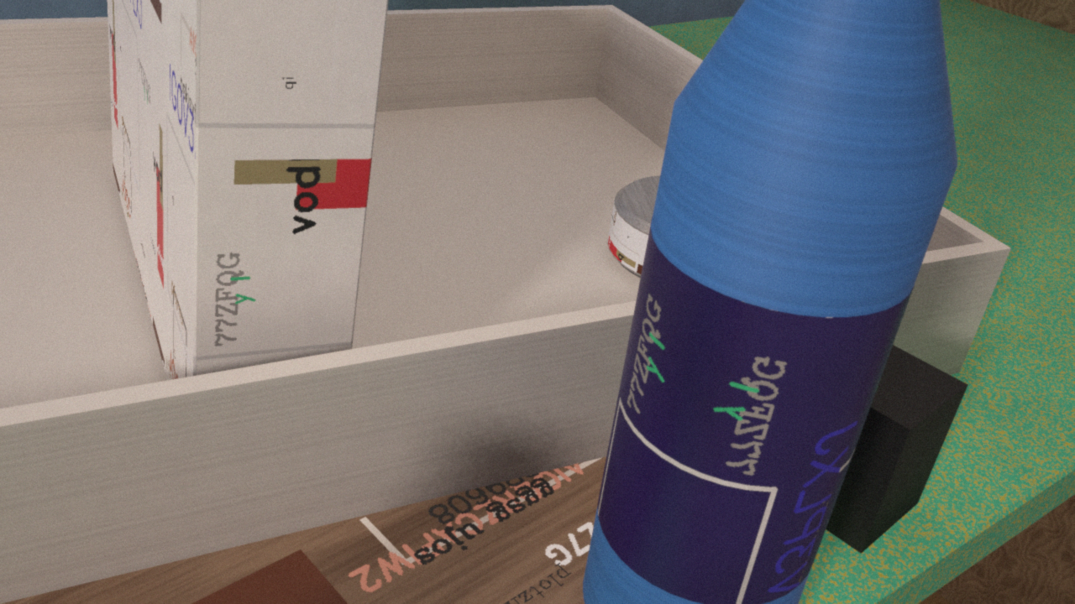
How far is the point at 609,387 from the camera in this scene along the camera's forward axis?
405mm

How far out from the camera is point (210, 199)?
32.3 cm

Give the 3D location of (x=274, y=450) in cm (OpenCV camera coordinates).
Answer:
(-9.3, 5.2, 34.7)

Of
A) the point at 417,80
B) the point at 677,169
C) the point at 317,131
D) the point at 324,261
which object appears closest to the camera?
the point at 677,169

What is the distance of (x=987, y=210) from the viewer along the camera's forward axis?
69.9 centimetres

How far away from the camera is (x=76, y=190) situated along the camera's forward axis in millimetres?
575

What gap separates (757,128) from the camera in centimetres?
23.8

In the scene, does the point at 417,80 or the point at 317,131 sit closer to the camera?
the point at 317,131

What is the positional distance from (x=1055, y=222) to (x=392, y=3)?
568 mm

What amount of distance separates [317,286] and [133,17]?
17.5 centimetres

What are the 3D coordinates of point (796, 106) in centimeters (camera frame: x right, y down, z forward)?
(6.2, -4.6, 23.4)

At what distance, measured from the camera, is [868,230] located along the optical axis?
241 mm

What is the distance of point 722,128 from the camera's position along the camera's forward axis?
0.244 meters

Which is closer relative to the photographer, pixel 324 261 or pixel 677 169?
pixel 677 169

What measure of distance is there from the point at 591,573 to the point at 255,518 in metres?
0.124

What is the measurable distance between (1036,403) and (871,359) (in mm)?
284

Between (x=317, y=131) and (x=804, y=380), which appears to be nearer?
(x=804, y=380)

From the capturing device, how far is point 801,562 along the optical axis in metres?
0.313

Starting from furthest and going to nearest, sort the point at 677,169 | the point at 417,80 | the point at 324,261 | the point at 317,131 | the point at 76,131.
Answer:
the point at 417,80 → the point at 76,131 → the point at 324,261 → the point at 317,131 → the point at 677,169

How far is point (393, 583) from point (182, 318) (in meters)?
0.126

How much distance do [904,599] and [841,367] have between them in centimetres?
18.0

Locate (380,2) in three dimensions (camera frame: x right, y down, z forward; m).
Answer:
(-0.050, -0.096, 0.313)

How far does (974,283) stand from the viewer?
480 mm
